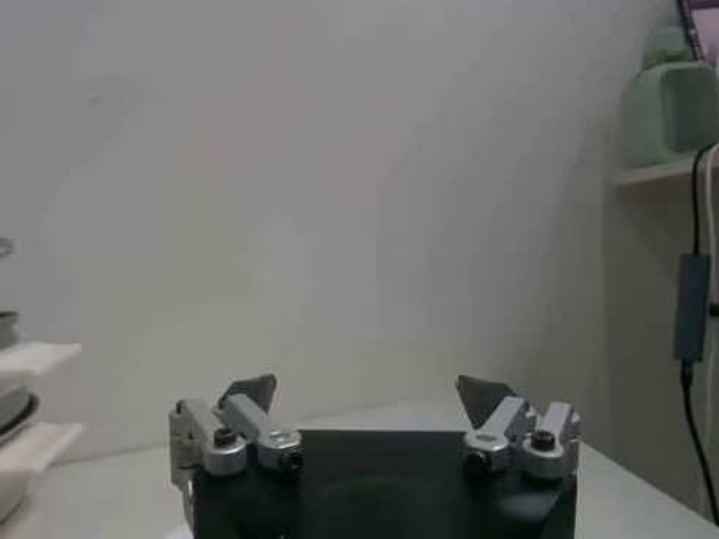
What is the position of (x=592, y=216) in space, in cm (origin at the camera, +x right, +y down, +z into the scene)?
(36.3, -8.3, 75.7)

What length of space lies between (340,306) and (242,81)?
336 millimetres

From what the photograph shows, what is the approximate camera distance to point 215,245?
2.107 ft

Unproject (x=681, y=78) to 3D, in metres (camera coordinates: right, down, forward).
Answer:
(0.433, -0.257, 0.654)

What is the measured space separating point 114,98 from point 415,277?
47.2 centimetres

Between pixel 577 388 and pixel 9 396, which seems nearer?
pixel 9 396

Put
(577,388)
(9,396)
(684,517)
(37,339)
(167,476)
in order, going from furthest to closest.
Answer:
(577,388) → (37,339) → (167,476) → (684,517) → (9,396)

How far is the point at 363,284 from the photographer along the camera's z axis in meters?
0.688

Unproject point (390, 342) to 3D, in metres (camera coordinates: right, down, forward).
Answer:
(0.044, 0.105, 0.699)

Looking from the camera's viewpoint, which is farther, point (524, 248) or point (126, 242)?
point (524, 248)

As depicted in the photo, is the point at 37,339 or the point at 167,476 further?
the point at 37,339

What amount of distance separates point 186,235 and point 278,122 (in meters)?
0.198

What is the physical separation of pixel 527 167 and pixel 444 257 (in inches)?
7.43

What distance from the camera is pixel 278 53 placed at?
0.650 meters

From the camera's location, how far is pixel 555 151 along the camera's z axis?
0.740 meters

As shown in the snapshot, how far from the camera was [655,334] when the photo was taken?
0.787m

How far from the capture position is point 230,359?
652 millimetres

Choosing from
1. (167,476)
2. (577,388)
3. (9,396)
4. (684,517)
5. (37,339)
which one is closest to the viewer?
(9,396)

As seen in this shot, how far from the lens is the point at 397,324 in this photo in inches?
27.57

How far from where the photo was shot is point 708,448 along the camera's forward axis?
2.560 ft

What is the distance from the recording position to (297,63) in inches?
25.83

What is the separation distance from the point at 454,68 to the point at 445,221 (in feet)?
0.734

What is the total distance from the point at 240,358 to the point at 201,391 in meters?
0.069
